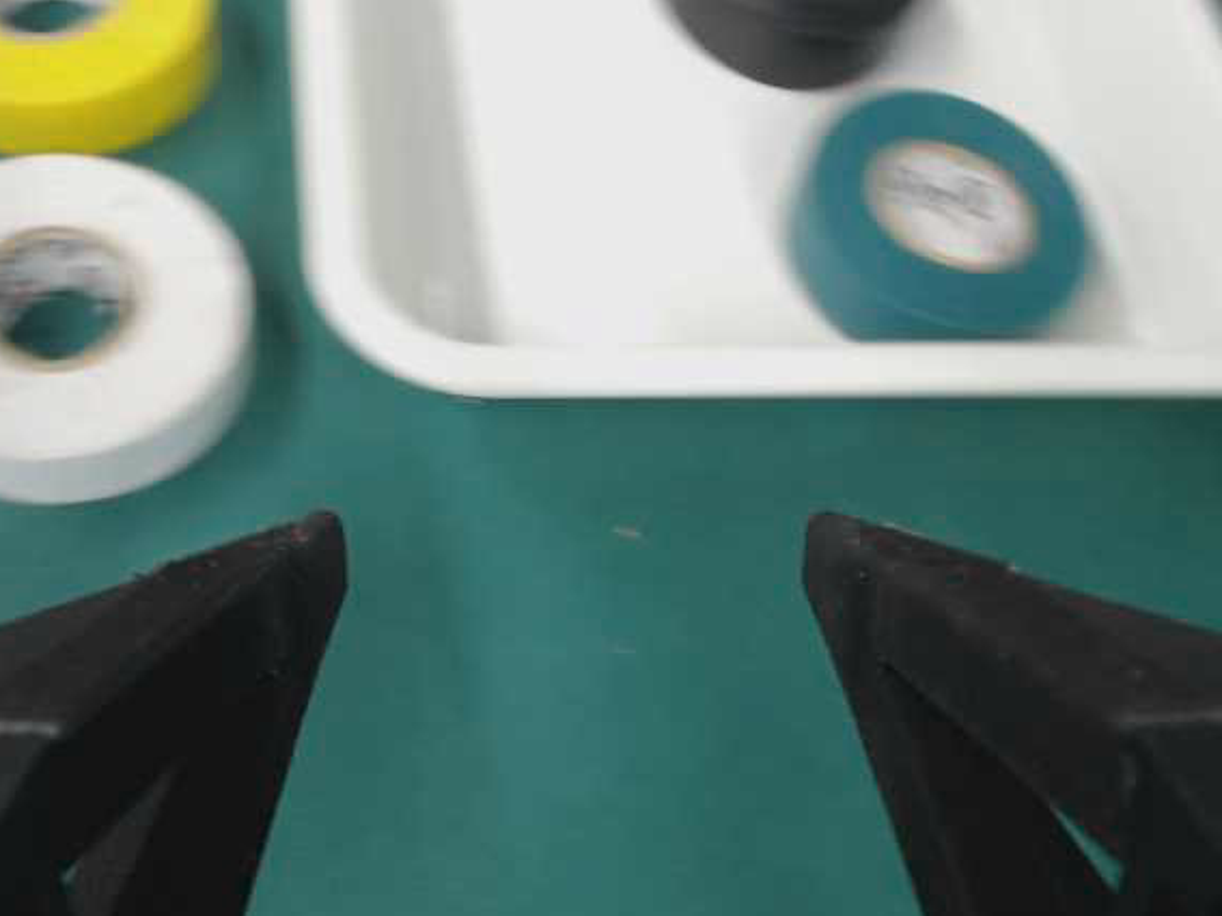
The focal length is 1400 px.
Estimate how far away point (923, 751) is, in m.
0.127
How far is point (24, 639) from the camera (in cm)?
10.6
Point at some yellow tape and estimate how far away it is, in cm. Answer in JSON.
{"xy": [98, 87], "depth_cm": 31.7}
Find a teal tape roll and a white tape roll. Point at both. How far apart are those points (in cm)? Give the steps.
Teal tape roll: pixel (936, 223), depth ≈ 34.0 cm
White tape roll: pixel (18, 421), depth ≈ 27.4 cm
Difference across the image ≈ 20.6 cm
Depth difference = 34.0 − 27.4 = 6.6 cm
Straight-line distance = √(difference across the image² + depth difference²) = √(20.6² + 6.6²) = 21.6 cm
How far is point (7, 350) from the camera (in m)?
0.281
